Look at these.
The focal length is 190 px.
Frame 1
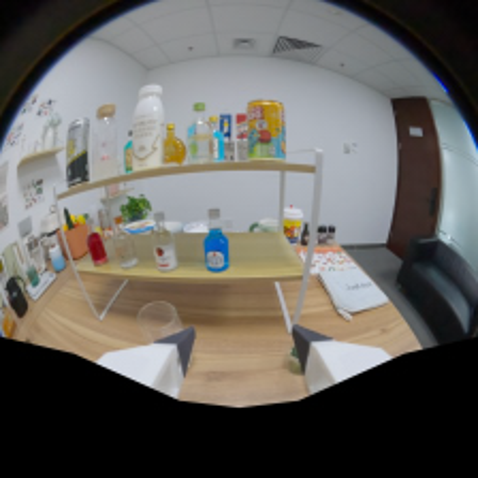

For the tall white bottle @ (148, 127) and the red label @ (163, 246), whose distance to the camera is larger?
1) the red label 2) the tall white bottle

1

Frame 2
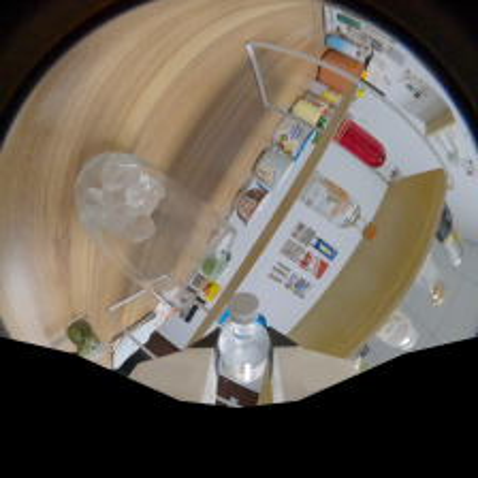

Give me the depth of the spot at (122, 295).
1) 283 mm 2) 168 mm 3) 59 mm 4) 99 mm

1

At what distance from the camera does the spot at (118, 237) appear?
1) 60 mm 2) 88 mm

2

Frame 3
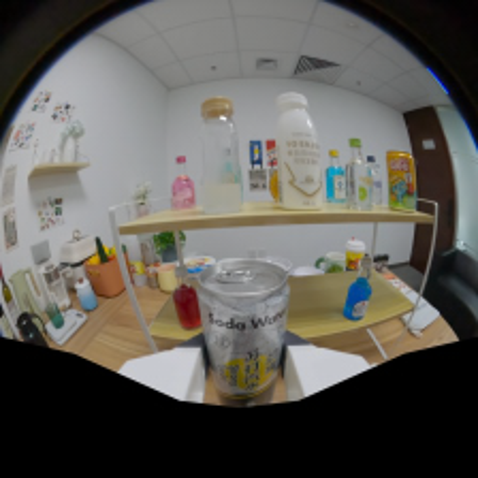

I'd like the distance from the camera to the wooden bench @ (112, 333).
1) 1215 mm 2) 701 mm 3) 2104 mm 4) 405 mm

4

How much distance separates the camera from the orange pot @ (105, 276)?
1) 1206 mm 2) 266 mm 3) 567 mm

3

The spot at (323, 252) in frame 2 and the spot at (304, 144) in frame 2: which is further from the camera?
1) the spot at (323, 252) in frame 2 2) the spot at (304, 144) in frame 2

1

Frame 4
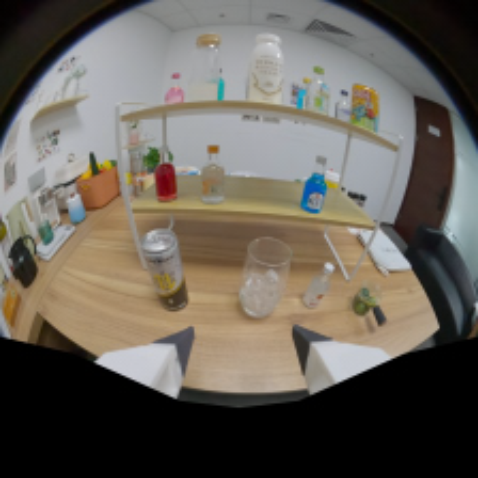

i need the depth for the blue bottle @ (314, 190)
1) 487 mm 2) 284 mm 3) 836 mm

2

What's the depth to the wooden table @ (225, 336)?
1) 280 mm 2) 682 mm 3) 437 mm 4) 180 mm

1

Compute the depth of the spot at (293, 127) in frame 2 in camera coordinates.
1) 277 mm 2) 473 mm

2

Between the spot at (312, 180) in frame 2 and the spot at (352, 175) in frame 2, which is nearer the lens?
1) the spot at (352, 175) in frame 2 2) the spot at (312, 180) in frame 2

2

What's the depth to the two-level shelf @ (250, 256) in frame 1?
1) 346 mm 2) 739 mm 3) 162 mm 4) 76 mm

1

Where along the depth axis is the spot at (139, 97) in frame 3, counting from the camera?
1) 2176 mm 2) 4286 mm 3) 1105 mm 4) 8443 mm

3

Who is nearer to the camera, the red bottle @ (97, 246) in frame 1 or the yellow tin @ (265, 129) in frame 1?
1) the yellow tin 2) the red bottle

1

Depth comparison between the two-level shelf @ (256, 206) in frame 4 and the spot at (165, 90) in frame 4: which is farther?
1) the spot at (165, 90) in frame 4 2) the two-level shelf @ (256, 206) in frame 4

1

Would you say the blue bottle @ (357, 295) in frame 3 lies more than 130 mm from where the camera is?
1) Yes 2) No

1

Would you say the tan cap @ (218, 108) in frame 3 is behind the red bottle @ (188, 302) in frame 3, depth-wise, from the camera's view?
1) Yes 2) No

2

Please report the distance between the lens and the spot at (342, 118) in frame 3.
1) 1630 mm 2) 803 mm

1

